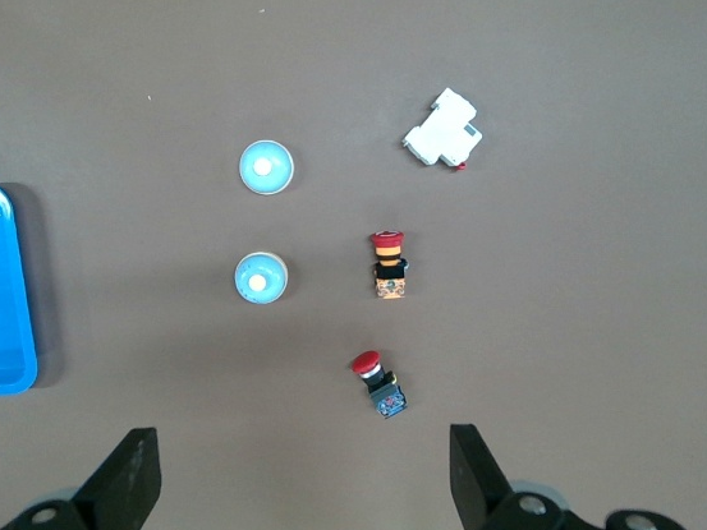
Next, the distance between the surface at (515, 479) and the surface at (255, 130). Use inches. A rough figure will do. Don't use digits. twenty-two inches
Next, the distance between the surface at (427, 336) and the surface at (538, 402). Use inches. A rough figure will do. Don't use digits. seven inches
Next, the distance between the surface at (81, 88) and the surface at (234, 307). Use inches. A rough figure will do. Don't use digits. thirteen inches
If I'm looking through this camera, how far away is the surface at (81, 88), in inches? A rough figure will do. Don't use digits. twenty-two inches
